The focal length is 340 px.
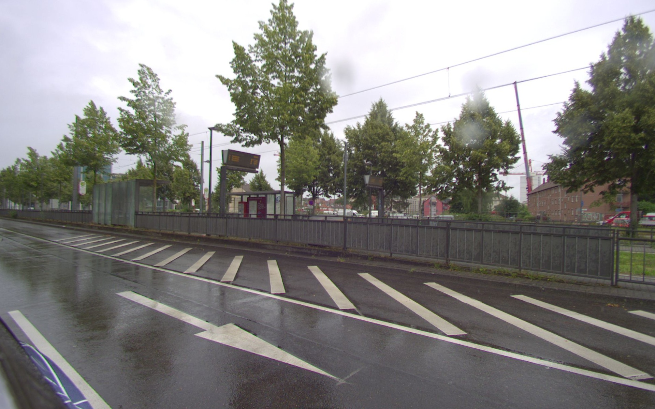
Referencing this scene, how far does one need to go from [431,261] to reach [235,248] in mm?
6833

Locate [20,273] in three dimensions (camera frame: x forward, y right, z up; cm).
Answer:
(801, -709, -160)

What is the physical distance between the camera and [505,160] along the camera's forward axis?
28.0 meters

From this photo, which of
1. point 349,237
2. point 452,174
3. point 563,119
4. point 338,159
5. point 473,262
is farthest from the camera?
point 338,159

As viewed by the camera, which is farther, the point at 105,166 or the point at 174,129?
the point at 105,166

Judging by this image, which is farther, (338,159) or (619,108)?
(338,159)

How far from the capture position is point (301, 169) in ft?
85.6

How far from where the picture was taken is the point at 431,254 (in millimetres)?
7785

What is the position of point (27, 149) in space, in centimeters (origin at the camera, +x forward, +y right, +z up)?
(3720, -3225, 570)

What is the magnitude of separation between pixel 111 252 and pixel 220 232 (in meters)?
3.75

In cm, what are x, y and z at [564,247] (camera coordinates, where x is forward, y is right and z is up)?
(618, 440, -78)

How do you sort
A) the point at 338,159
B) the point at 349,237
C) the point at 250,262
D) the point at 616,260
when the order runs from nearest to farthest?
the point at 616,260 → the point at 349,237 → the point at 250,262 → the point at 338,159

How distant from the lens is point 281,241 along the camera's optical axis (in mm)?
11050

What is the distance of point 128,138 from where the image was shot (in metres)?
17.2

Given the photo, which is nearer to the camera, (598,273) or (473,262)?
(598,273)

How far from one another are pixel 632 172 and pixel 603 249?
77.2 ft

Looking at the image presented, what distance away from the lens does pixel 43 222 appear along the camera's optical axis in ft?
104

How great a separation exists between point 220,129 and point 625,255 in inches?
453

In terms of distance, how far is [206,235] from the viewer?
46.1 feet

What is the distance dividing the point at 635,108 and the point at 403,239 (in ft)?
75.5

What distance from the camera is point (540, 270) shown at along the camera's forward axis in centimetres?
636

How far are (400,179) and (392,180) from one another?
408 cm

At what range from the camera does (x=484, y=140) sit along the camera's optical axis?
28.7 meters
